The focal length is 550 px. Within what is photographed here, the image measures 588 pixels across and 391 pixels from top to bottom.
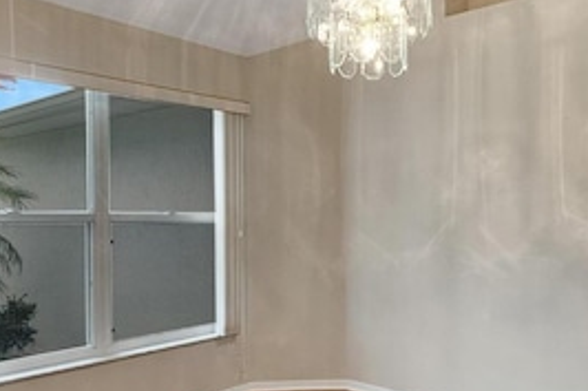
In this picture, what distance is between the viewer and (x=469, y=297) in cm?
357

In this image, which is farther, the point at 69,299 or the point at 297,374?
the point at 297,374

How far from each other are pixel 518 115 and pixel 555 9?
2.12ft

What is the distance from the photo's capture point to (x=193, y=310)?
420 centimetres

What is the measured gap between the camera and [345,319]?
4.26m

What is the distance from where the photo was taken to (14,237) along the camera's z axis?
10.8ft

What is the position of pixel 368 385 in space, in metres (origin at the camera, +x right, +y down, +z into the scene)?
(0.59, 1.46, 4.15)

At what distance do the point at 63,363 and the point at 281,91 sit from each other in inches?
94.6

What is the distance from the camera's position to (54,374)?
3.28 metres

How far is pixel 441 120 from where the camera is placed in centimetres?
374

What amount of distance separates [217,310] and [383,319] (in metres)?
1.27

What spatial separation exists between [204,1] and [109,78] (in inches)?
31.7

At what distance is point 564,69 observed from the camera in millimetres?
3172

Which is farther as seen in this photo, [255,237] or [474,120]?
[255,237]

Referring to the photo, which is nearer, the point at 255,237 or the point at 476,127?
the point at 476,127

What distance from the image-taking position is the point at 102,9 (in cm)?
354

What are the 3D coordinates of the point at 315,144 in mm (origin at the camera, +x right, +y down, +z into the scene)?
(189, -383, 4311)

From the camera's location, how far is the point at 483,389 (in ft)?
11.5

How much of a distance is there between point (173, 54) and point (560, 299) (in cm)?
298

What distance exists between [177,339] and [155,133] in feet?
4.83

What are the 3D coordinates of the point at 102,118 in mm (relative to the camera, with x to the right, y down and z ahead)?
(-1190, -481, 3673)
